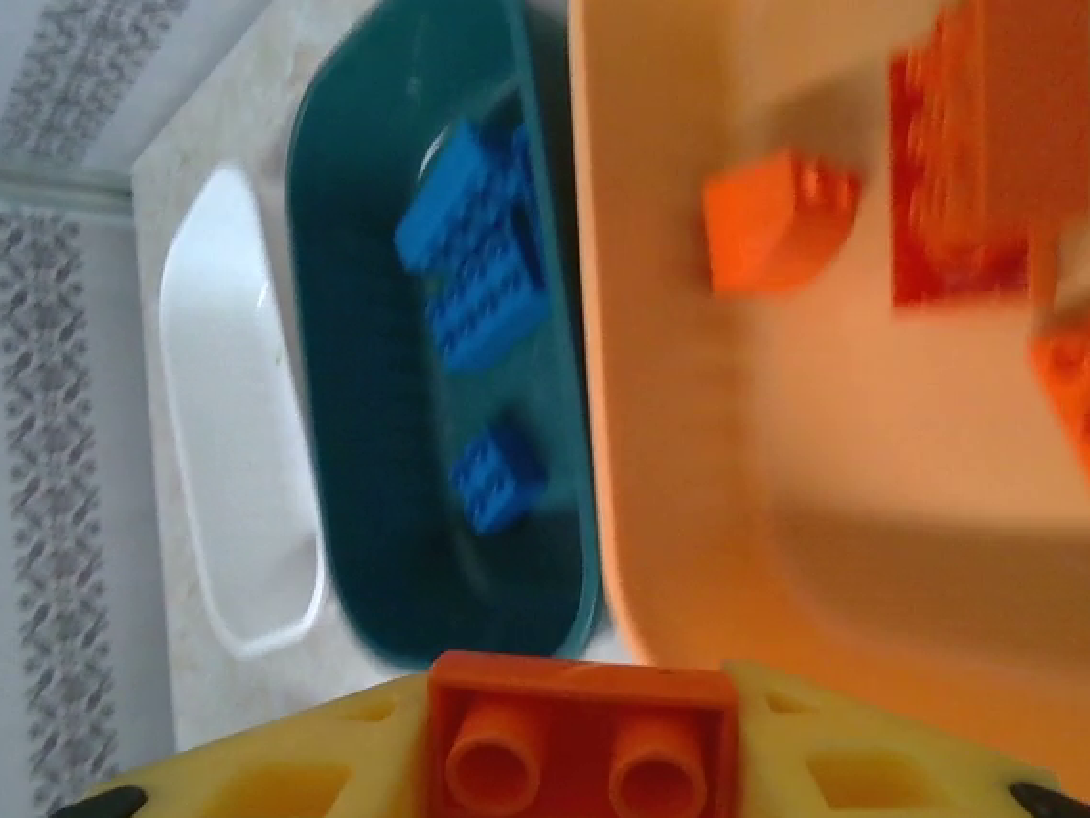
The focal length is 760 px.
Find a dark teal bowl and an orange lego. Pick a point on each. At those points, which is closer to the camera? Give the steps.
Dark teal bowl: pixel (453, 48), depth ≈ 28.8 cm
Orange lego: pixel (782, 213), depth ≈ 19.8 cm
Depths: 19.8 < 28.8
Answer: orange lego
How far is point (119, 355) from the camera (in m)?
0.766
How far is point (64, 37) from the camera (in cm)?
51.6
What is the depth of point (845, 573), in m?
0.220
